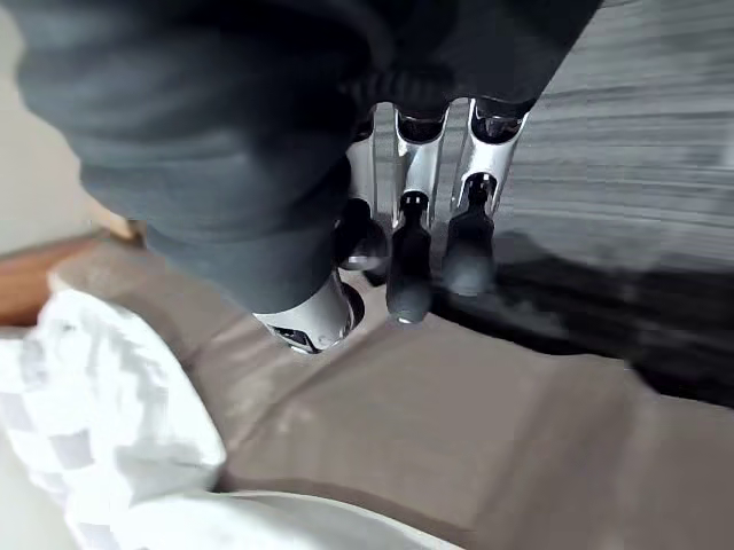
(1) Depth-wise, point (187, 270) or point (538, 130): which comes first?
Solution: Point (187, 270)
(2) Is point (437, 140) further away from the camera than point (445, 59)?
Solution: Yes
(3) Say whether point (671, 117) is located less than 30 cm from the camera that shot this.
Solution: No
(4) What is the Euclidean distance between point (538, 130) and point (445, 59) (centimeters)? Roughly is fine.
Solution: Approx. 56 cm
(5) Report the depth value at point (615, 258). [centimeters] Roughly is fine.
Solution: Approx. 53 cm
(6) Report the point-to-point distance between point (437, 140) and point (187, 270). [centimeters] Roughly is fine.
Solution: Approx. 10 cm
